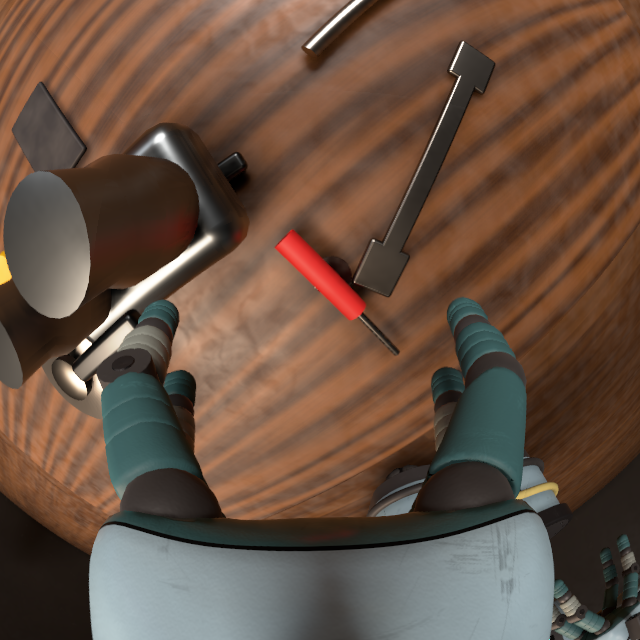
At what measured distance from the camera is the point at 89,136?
0.200 m

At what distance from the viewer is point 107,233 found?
0.099m

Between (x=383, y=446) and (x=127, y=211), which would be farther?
(x=383, y=446)

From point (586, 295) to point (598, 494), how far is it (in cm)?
170.5

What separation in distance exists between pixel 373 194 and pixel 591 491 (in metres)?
1.927

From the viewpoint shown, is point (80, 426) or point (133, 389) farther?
point (80, 426)

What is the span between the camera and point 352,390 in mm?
350

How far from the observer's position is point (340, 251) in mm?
275

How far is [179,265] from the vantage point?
20.6 cm

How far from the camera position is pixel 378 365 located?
0.335 metres

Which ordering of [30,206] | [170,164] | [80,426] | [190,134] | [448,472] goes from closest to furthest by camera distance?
1. [448,472]
2. [30,206]
3. [170,164]
4. [190,134]
5. [80,426]

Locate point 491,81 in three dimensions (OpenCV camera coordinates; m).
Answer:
(0.176, -0.245, 0.192)

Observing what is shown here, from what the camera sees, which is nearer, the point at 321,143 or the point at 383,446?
the point at 321,143

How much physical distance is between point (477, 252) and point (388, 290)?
0.110 m

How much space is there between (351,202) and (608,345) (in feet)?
2.270

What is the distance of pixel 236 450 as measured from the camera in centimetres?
39.9

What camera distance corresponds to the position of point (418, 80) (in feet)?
0.652

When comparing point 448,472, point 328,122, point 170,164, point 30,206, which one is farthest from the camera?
point 328,122

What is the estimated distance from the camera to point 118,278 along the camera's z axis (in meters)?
0.128

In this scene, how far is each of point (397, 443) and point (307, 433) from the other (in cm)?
13.8

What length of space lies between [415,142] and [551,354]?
476 millimetres

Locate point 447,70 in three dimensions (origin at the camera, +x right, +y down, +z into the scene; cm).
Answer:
(12.2, -23.9, 18.8)

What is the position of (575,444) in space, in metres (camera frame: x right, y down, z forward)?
(0.806, 0.393, 0.611)
